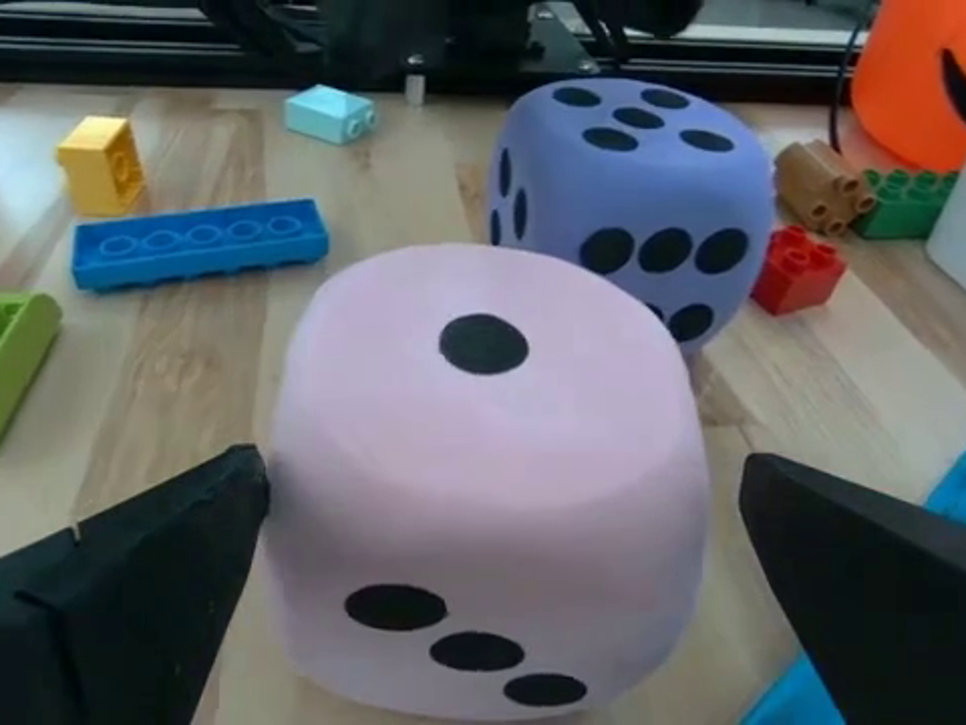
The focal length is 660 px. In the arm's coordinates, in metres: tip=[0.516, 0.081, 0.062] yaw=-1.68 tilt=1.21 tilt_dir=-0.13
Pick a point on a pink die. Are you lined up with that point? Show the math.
Pink die: at (486, 464)
Where the gripper would land if lowered straight down: (509, 476)
Error right in the image ~ -0.005 m
Error up in the image ~ -0.003 m
Image right, in the arm's axes = (cos(yaw), sin(yaw)) = (cos(-1.68), sin(-1.68)) = (-0.109, -0.994)
Image up, in the arm's axes = (-sin(yaw), cos(yaw)) = (0.994, -0.109)
Move = error right * image right + error up * image up = -0.005 * (-0.109, -0.994) + (-0.003) * (0.994, -0.109) = (-0.002, 0.005) m
Target = tip + move = (0.516, 0.081) + (-0.002, 0.005) = (0.514, 0.086) m
Distance to move = sqrt((-0.002)**2 + 0.005**2) = 0.005 m
Lined up (within 0.02 m)? 0.005 < 0.02, so yes
